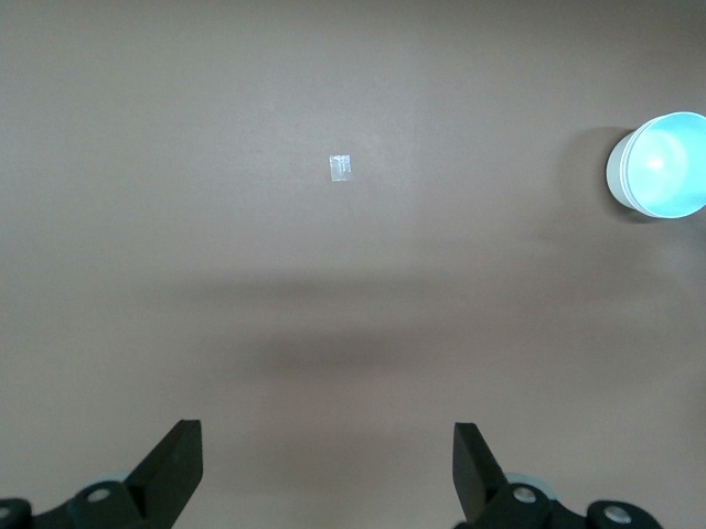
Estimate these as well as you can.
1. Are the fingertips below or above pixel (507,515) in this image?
above
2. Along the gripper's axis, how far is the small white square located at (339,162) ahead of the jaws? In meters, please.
about 0.360m
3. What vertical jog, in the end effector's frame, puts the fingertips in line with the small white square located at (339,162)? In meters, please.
up: 0.158m
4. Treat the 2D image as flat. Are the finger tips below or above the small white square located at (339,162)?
below
